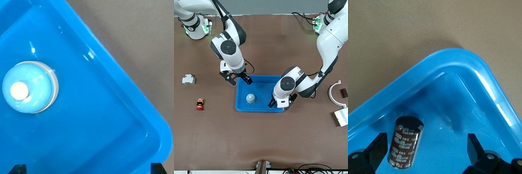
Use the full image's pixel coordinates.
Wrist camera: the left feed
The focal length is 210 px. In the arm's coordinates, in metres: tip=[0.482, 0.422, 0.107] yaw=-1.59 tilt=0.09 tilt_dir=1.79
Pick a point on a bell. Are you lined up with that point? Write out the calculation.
Bell: pixel (29, 88)
Where the gripper would land: (100, 126)
Error right in the image ≈ -0.073 m
Error up in the image ≈ 0.055 m
Image right, in the arm's axes = (cos(yaw), sin(yaw)) = (cos(-1.59), sin(-1.59)) = (-0.019, -1.000)
Image up, in the arm's axes = (-sin(yaw), cos(yaw)) = (1.000, -0.019)
Move = error right × image right + error up × image up = -0.073 × (-0.019, -1.000) + 0.055 × (1.000, -0.019) = (0.056, 0.072) m
New position = tip + move = (0.482, 0.422) + (0.056, 0.072) = (0.538, 0.494) m
Length of the move = √(0.056² + 0.072²) = 0.091 m
Lined up (within 0.02 m)? 0.091 ≥ 0.02, so no
